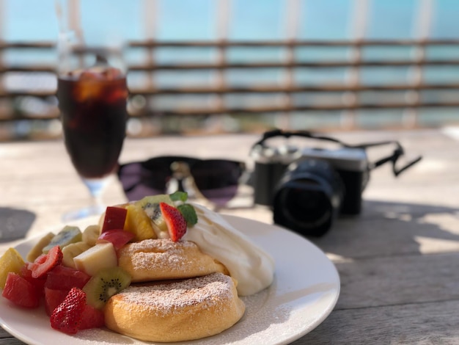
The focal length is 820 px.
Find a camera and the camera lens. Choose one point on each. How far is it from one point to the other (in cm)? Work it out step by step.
Camera: pixel (314, 179), depth ≈ 80.8 cm
Camera lens: pixel (308, 197), depth ≈ 83.4 cm
Offset across the image ≈ 1.9 cm
Depth offset = 83.4 - 80.8 = 2.6 cm
Straight-line distance = sqrt(offset across the image^2 + depth offset^2) = sqrt(1.9^2 + 2.6^2) = 3.2 cm
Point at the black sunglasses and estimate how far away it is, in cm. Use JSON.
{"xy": [179, 170], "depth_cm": 93.3}
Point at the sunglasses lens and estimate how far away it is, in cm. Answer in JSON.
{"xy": [144, 179], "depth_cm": 90.0}
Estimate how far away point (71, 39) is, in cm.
82.5
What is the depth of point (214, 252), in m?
0.675
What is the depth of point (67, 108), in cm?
81.8
